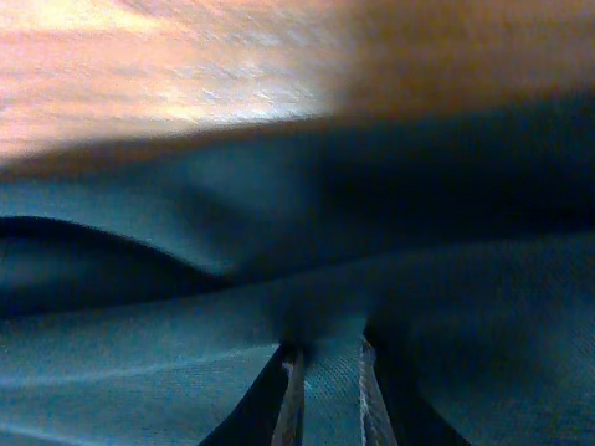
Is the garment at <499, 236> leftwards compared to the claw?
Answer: No
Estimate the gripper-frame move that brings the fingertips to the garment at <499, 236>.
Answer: Right 40 mm, up 29 mm, forward 13 mm
